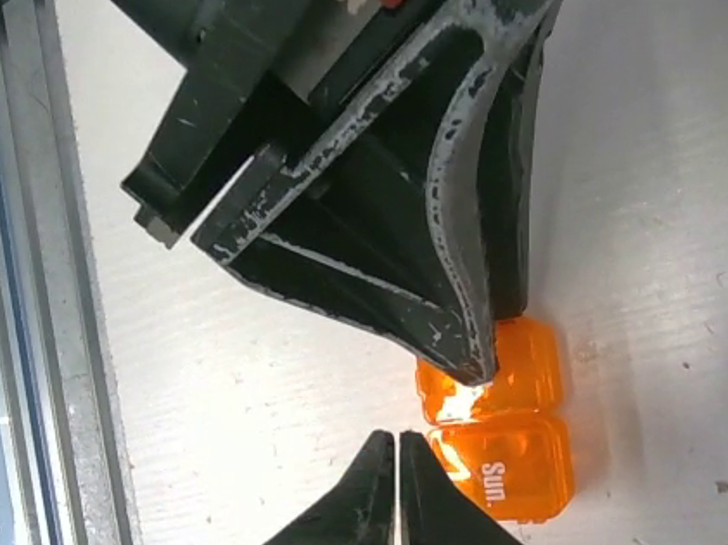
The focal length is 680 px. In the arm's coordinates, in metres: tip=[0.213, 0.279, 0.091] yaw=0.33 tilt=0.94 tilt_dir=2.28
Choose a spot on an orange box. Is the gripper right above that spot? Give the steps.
Orange box: at (510, 464)
Where the gripper would land: (478, 422)
Gap right in the picture ≈ 0.010 m
Gap up in the picture ≈ -0.012 m
Picture right, in the arm's axes = (cos(yaw), sin(yaw)) = (cos(0.33), sin(0.33)) = (0.946, 0.324)
Picture up, in the arm's axes = (-sin(yaw), cos(yaw)) = (-0.324, 0.946)
Move = gap right · picture right + gap up · picture up = 0.010 · (0.946, 0.324) + (-0.012) · (-0.324, 0.946) = (0.013, -0.008) m
New position = tip + move = (0.213, 0.279) + (0.013, -0.008) = (0.226, 0.271) m
Distance to move = √(0.013² + (-0.008)²) = 0.015 m
Lined up (within 0.02 m)? 0.015 < 0.02, so yes
